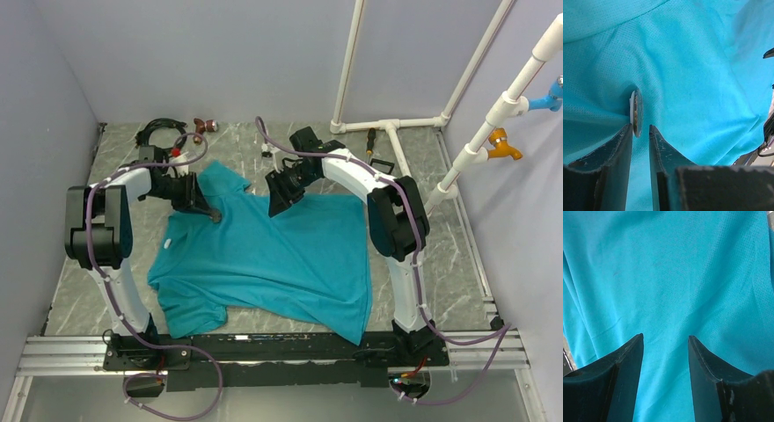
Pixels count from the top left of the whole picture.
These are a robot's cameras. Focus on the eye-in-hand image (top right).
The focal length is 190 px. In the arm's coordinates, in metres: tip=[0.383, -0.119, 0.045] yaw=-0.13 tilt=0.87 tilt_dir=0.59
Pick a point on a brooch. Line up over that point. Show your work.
Brooch: at (637, 112)
Where the gripper would land: (622, 118)
Offset right in the picture ≈ 0.009 m
Offset up in the picture ≈ 0.007 m
Picture right, in the arm's axes = (cos(yaw), sin(yaw)) = (cos(-0.13), sin(-0.13)) = (0.992, -0.130)
Picture up, in the arm's axes = (-sin(yaw), cos(yaw)) = (0.130, 0.992)
Move = offset right × picture right + offset up × picture up = 0.009 × (0.992, -0.130) + 0.007 × (0.130, 0.992) = (0.010, 0.006) m
Goal = tip + move = (0.383, -0.119) + (0.010, 0.006) = (0.393, -0.113) m
Distance to move = √(0.010² + 0.006²) = 0.012 m
Lined up before moving (within 0.02 m)? 0.012 < 0.02, so yes
